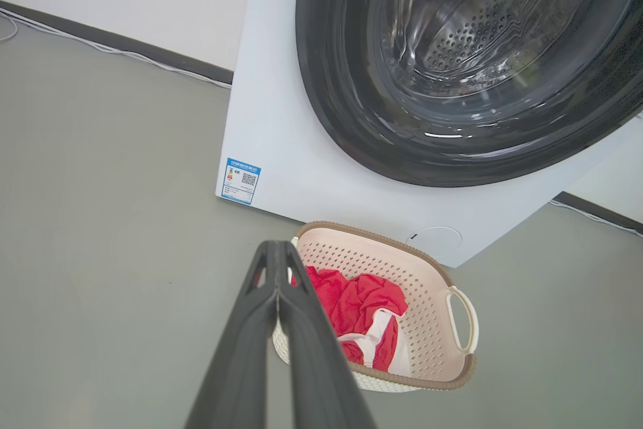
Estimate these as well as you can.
Input: xyz of the blue-bordered label relative to the camera, in centimetres, axes x right, y down, z forward.
Output: -8.4, -11.6, 62.6
